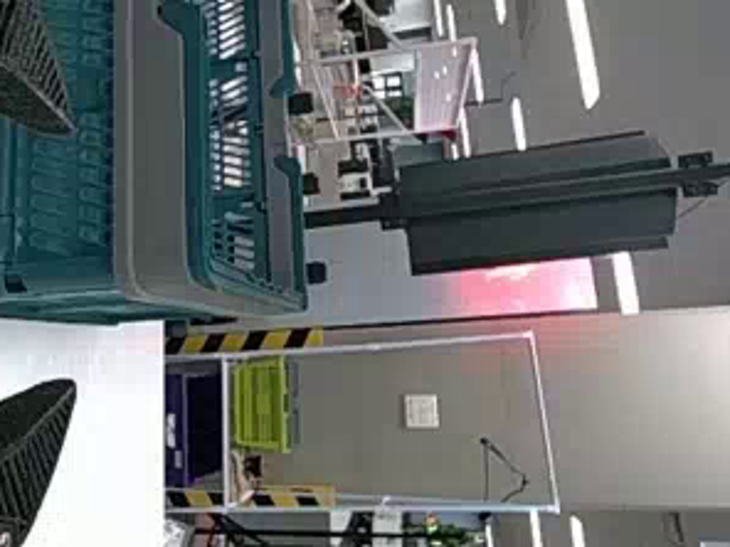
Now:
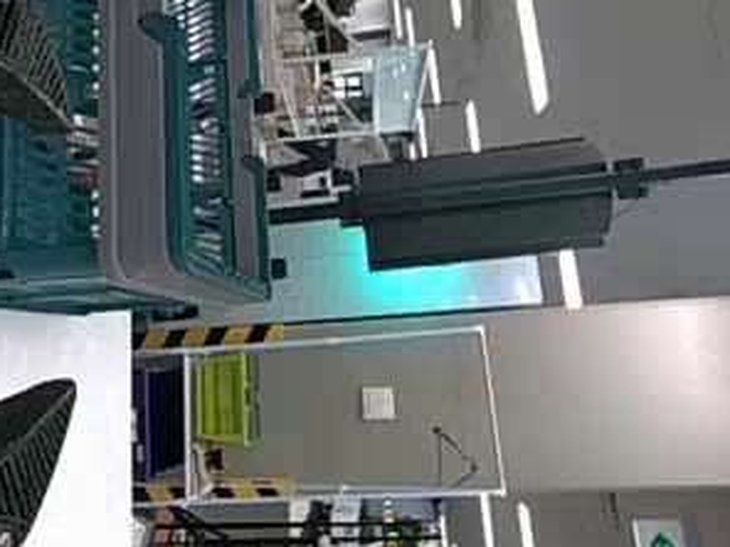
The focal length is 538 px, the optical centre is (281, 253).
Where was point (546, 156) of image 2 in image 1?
[601, 153]
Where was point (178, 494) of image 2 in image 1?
[217, 499]
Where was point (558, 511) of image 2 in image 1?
[615, 526]
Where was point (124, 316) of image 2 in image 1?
[156, 326]
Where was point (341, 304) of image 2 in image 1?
[383, 308]
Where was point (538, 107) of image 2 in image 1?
[589, 103]
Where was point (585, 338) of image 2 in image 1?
[644, 346]
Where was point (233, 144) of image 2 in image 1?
[265, 144]
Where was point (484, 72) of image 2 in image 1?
[531, 69]
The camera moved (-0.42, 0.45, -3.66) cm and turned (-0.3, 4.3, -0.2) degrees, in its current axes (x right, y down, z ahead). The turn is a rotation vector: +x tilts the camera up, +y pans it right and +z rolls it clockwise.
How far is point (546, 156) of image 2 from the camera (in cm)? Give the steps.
In image 1: (601, 153)
Lens distortion: small
Without the rotation = (601, 153) rotated by (0.3, -4.3, 0.2) degrees = (549, 155)
Disparity in x = 549 - 546 = 3 px, too small to triangulate
Depth ≈ 158.1 cm
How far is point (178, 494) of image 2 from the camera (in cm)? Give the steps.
In image 1: (217, 499)
Lens distortion: small
Without the rotation = (217, 499) rotated by (0.3, -4.3, 0.2) degrees = (175, 498)
Disparity in y = 498 - 494 = 4 px, too small to triangulate
Depth ≈ 205.3 cm
